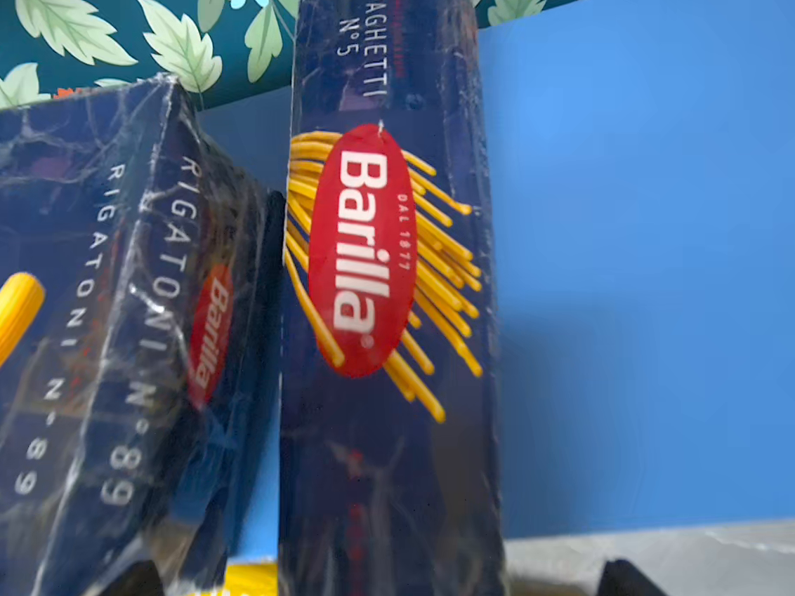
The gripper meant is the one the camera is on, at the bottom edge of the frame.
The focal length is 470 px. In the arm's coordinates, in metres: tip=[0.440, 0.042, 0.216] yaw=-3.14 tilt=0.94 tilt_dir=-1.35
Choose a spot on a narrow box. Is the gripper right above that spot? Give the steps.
Narrow box: pixel (390, 260)
Going straight down, the gripper lands at: (384, 580)
Offset right in the picture ≈ 0.003 m
Offset up in the picture ≈ 0.077 m
Picture right, in the arm's axes = (cos(yaw), sin(yaw)) = (cos(-3.14), sin(-3.14)) = (-1.000, -0.002)
Picture up, in the arm's axes = (-sin(yaw), cos(yaw)) = (0.002, -1.000)
Move = offset right · picture right + offset up · picture up = 0.003 · (-1.000, -0.002) + 0.077 · (0.002, -1.000) = (-0.003, -0.077) m
New position = tip + move = (0.440, 0.042) + (-0.003, -0.077) = (0.437, -0.035) m
Length of the move = √((-0.003)² + (-0.077)²) = 0.077 m
Lined up (within 0.02 m)? 0.077 ≥ 0.02, so no
